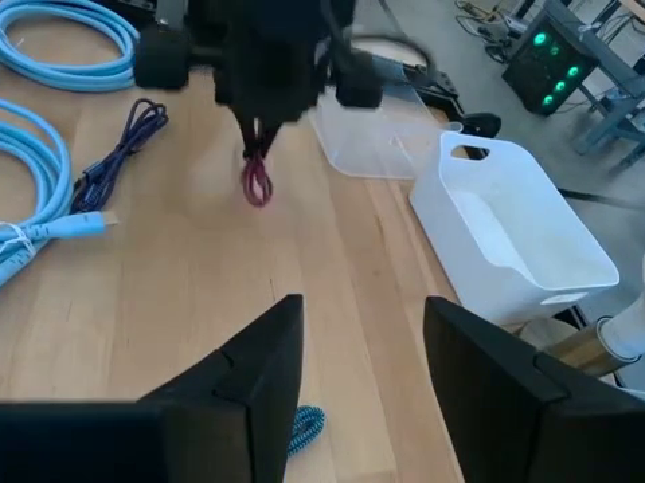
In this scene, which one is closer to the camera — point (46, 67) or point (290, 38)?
point (290, 38)

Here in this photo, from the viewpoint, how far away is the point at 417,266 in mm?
432

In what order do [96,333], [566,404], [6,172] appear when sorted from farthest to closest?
1. [6,172]
2. [96,333]
3. [566,404]

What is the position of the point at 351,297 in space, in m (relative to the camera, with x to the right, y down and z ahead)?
(0.025, 0.048, 0.378)

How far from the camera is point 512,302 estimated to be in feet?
1.25

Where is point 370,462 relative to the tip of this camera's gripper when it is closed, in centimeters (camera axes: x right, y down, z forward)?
(2.1, 13.1, 18.5)

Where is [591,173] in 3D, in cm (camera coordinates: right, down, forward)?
(182.2, -45.9, 291.1)

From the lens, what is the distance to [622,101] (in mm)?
2832

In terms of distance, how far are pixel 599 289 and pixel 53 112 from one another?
1.674 ft

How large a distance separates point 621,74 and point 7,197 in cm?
347.1

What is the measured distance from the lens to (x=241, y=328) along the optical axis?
1.052ft

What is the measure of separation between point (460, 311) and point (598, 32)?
4.13 metres

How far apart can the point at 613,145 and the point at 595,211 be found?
3.556 feet

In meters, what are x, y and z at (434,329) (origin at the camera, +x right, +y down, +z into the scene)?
(0.025, 0.020, 0.099)

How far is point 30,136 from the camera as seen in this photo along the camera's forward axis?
334 mm

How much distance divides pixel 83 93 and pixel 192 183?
0.14 metres

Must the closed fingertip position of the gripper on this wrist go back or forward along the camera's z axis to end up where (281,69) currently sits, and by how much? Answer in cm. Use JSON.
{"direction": "forward", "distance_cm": 16.2}

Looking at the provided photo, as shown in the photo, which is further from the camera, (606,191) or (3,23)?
(606,191)

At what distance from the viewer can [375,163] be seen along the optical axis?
1.589 ft

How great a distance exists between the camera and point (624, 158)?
3.30 meters

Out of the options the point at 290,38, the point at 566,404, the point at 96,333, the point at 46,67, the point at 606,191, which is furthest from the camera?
the point at 606,191

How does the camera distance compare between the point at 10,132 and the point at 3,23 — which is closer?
the point at 10,132

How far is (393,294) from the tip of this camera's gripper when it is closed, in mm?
294

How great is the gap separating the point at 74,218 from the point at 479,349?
29.7cm

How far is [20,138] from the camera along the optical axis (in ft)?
1.09

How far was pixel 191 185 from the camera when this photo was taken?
0.39 metres

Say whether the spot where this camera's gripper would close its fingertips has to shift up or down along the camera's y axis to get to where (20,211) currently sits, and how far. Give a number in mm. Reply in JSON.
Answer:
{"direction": "up", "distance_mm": 40}
